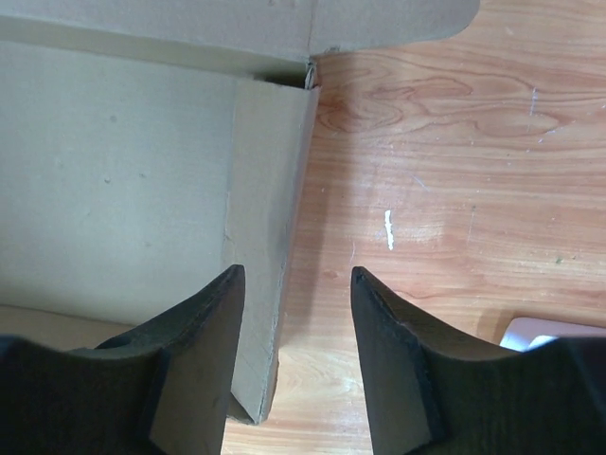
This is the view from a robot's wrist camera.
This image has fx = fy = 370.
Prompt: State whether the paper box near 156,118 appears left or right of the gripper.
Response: left

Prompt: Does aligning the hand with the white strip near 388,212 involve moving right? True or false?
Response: true

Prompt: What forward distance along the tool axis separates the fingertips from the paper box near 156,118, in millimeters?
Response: 100 millimeters

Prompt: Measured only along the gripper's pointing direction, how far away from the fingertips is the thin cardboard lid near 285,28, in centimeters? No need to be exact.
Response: 12 centimeters

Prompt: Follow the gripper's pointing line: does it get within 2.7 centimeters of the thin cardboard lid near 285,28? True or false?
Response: false

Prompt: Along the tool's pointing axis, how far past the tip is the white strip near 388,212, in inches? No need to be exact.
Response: 3 inches

